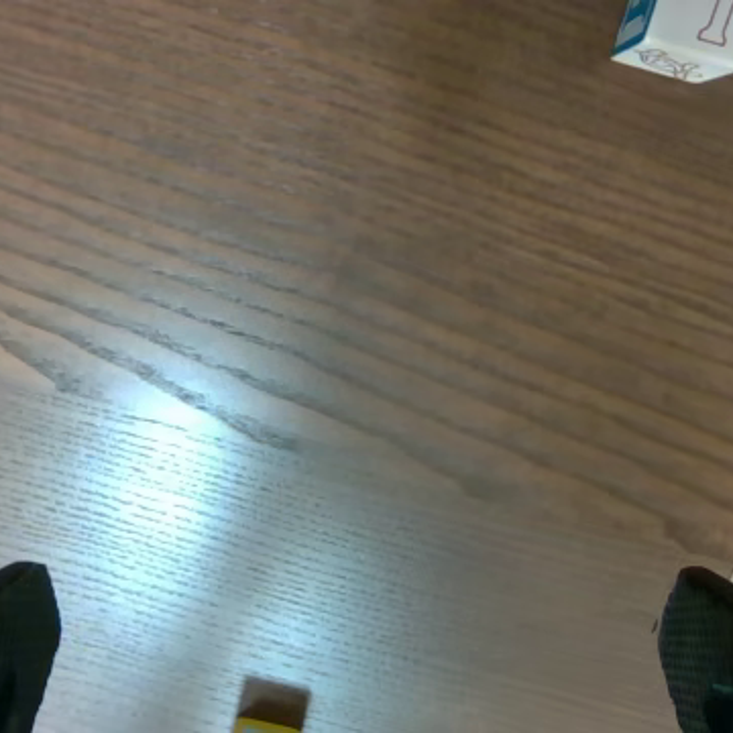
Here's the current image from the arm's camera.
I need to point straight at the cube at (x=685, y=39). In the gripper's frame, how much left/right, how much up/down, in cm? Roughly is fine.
9 centimeters right and 7 centimeters up.

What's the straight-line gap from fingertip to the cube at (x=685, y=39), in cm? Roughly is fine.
Around 18 centimeters.

